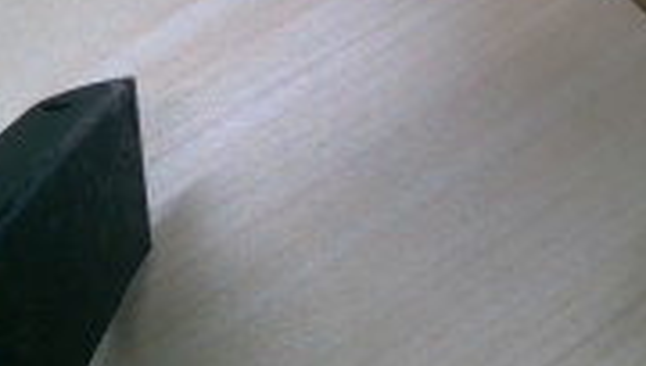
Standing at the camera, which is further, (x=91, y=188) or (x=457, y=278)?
(x=457, y=278)

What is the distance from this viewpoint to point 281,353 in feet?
0.428

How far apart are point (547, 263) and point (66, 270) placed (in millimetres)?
81

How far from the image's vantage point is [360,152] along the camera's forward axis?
0.142m

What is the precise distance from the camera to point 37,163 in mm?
82

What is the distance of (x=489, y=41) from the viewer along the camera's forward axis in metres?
0.148

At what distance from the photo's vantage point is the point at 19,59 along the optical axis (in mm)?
153

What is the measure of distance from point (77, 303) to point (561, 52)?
0.331 ft

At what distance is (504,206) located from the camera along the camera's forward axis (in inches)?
5.39

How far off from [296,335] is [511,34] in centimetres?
7.0

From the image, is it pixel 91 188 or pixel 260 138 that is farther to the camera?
pixel 260 138

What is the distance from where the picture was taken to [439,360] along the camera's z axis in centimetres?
12.9

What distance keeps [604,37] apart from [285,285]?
0.078 metres

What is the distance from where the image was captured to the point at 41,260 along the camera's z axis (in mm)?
80

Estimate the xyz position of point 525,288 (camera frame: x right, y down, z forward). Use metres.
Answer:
(0.034, 0.018, 0.132)

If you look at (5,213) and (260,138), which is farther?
(260,138)

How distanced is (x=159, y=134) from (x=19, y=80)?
0.030 m

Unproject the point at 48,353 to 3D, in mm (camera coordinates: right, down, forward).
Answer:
(-27, 17, 83)

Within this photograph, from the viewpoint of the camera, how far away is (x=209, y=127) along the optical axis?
146mm

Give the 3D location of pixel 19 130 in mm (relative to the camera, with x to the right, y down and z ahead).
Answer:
(-33, -6, 89)
